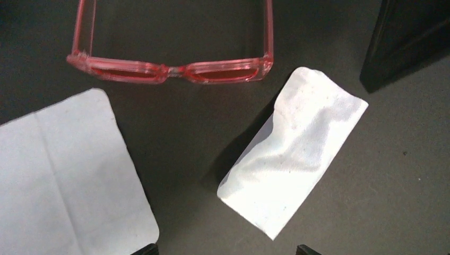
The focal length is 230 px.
(1) What is the longest dimension of the small cloth located at column 278, row 169? Answer in cm. Round it. Return JSON.
Solution: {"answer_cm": 14}
(2) Planning a pinch grasp on the small cloth located at column 278, row 169: how wide is it? Answer in cm. Round it. Return JSON.
Solution: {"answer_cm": 6}
(3) What's the depth to the small cloth located at column 278, row 169? Answer in cm. Round it. Return JSON.
Solution: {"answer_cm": 19}
